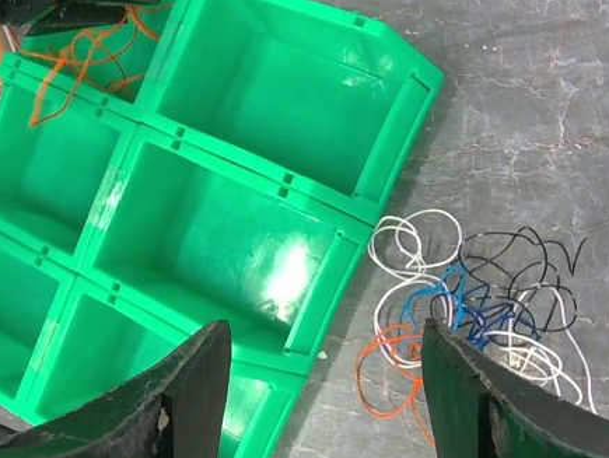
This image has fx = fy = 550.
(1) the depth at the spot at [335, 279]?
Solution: 39.4 centimetres
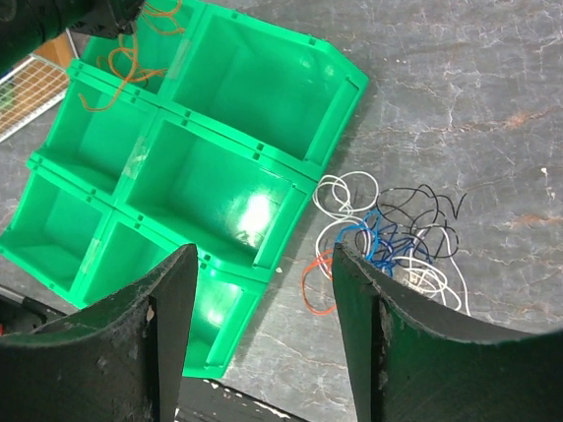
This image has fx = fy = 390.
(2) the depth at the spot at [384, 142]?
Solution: 42.1 centimetres
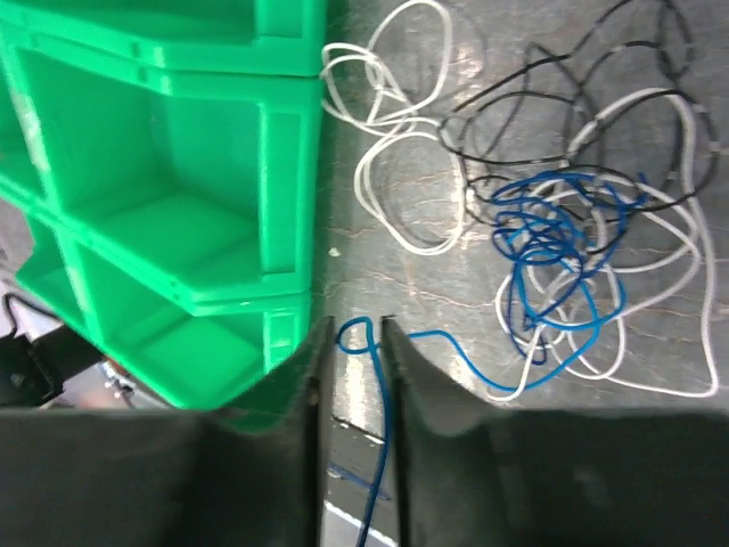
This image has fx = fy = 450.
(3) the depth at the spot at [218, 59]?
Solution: 18.3 centimetres
